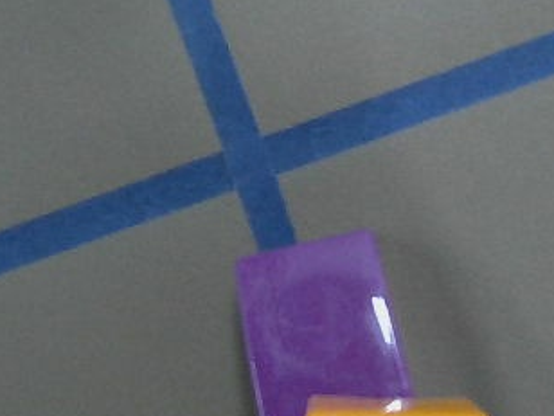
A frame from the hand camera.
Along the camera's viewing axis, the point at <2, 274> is 8.1 in out.
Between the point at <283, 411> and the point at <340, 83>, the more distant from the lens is the point at <340, 83>.
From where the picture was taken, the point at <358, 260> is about 6.9 in away.
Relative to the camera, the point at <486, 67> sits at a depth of 7.8 in.
